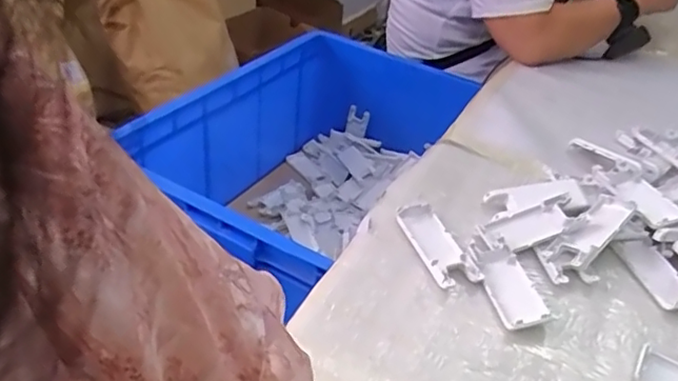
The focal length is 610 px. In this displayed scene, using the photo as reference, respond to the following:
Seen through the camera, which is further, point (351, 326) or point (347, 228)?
point (347, 228)

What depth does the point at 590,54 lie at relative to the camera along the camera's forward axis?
3.210ft

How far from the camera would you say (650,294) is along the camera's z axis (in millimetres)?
543

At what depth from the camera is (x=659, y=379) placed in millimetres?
467

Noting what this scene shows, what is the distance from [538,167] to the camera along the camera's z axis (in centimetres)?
70.1

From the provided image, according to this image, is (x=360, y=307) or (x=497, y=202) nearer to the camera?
(x=360, y=307)

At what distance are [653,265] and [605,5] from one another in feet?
1.686

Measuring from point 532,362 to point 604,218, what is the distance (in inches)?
7.44

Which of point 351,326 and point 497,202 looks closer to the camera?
point 351,326

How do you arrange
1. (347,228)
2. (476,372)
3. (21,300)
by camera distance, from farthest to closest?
(347,228)
(476,372)
(21,300)

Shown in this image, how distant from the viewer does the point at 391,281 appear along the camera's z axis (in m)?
0.531

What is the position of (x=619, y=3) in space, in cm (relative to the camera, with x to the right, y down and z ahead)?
(43.1, -28.7, 93.0)

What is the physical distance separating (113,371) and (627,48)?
1001 mm

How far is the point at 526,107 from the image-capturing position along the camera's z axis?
0.826 metres

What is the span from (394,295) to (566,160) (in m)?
0.338

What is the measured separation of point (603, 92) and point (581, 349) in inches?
20.73

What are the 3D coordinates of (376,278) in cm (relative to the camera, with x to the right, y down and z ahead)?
(3.3, 7.7, 53.2)

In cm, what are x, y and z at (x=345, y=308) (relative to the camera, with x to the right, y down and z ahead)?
(0.6, 9.8, 50.3)

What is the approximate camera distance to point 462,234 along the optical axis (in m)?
0.577

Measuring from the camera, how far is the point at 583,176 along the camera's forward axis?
0.662m

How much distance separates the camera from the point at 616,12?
0.928 m

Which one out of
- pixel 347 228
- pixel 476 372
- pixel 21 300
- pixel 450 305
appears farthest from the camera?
pixel 347 228

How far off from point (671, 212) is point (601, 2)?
0.481m
